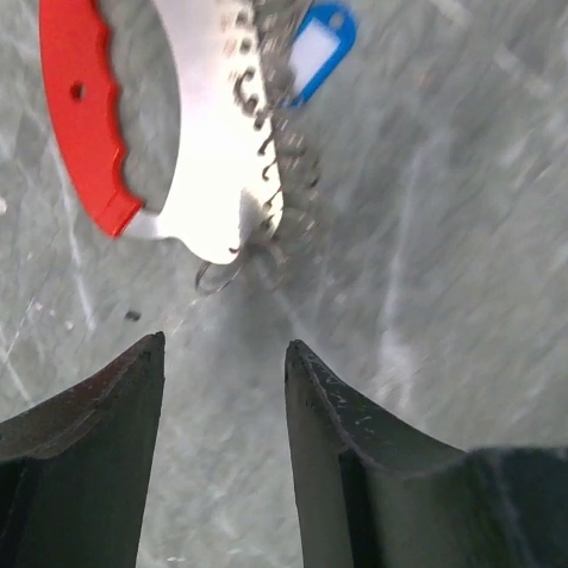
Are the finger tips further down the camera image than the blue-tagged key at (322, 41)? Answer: yes
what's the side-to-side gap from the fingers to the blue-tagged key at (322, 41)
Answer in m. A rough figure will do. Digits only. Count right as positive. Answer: 0.03
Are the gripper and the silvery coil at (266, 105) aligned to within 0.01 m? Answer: no
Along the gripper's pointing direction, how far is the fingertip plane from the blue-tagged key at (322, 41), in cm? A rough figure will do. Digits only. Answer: 12
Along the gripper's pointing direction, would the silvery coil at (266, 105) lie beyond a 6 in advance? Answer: no
